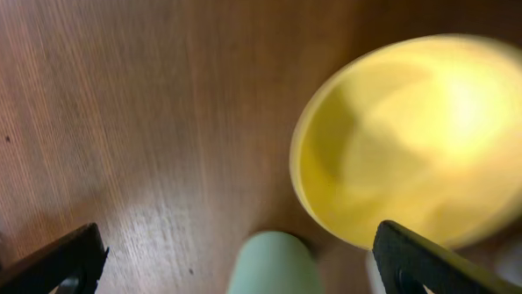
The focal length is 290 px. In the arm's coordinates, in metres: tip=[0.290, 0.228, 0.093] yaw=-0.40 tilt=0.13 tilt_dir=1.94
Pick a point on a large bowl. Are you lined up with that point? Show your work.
Large bowl: at (405, 149)
Spot straight below the gripper: (256, 130)
Gap right in the image ≈ 0.099 m
Gap up in the image ≈ -0.009 m
Image right, in the arm's axes = (cos(yaw), sin(yaw)) = (cos(-0.40), sin(-0.40)) = (0.921, -0.389)
Image up, in the arm's axes = (-sin(yaw), cos(yaw)) = (0.389, 0.921)
Move = gap right × image right + gap up × image up = 0.099 × (0.921, -0.389) + (-0.009) × (0.389, 0.921) = (0.088, -0.047) m
New position = tip + move = (0.290, 0.228) + (0.088, -0.047) = (0.378, 0.181) m
Length of the move = √(0.088² + (-0.047)²) = 0.100 m
Lined up (within 0.02 m)? 0.100 ≥ 0.02, so no
